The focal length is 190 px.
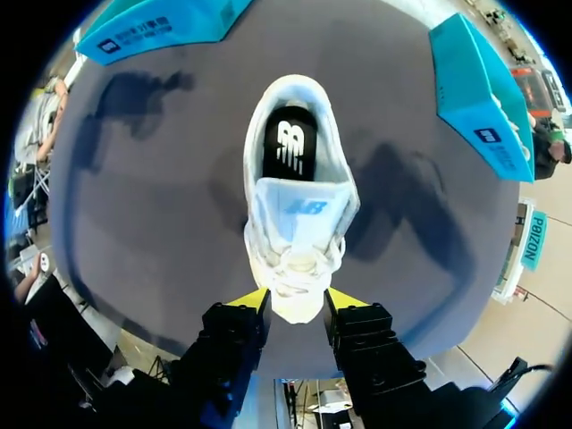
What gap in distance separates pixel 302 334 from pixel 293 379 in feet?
0.58

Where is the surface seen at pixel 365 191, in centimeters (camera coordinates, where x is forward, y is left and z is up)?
(25.9, -9.8, 4.1)

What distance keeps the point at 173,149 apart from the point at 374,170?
29.6cm

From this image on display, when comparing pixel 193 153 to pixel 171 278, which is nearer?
pixel 193 153

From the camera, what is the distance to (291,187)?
4.67 inches

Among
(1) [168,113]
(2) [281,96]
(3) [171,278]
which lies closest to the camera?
(2) [281,96]

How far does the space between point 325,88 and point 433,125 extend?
21.5 centimetres

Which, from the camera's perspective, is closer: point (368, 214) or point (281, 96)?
point (281, 96)

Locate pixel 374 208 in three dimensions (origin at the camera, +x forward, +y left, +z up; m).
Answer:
(0.266, -0.113, 0.017)

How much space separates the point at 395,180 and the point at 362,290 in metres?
0.19

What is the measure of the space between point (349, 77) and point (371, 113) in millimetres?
69

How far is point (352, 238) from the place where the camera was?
27.0cm

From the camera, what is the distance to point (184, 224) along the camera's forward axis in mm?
237

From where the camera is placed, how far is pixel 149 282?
0.806ft

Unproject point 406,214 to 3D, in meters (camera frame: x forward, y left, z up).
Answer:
(0.275, -0.177, 0.009)

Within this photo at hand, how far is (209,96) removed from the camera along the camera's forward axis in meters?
0.20

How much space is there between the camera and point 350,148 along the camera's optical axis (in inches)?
9.62

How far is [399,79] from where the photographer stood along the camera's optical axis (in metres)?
0.23

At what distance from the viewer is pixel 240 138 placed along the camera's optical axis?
8.85 inches

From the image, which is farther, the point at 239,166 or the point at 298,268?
the point at 239,166

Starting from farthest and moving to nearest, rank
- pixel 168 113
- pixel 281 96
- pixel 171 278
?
pixel 171 278, pixel 168 113, pixel 281 96

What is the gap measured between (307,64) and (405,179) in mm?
236

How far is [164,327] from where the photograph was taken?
0.874 feet
